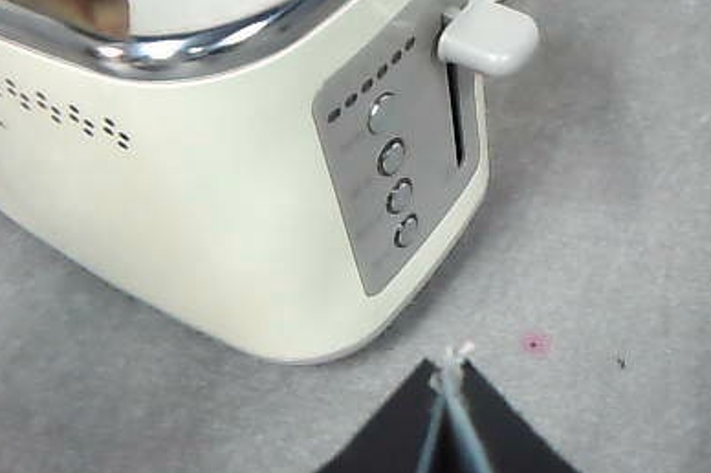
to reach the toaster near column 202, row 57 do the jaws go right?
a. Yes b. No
b. No
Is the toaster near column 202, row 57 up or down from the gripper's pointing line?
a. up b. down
a. up
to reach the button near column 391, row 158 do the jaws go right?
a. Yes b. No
b. No
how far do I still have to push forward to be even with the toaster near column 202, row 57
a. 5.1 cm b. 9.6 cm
b. 9.6 cm
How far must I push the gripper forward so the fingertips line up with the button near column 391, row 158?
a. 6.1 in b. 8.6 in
a. 6.1 in
